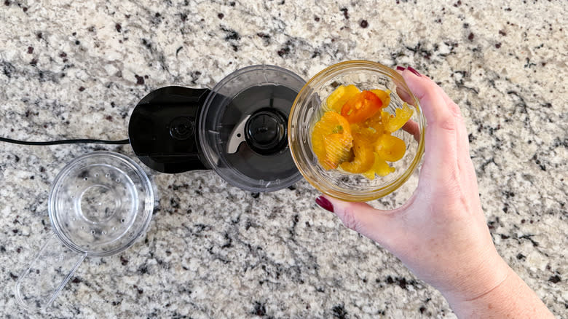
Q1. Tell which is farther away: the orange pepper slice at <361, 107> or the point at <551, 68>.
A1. The point at <551, 68>

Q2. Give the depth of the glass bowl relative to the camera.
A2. 494 millimeters

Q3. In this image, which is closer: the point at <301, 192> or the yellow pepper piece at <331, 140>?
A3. The yellow pepper piece at <331, 140>

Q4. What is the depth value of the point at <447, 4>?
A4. 571 millimeters

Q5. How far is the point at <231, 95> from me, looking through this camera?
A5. 536 millimeters

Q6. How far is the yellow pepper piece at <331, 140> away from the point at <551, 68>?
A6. 294 millimeters

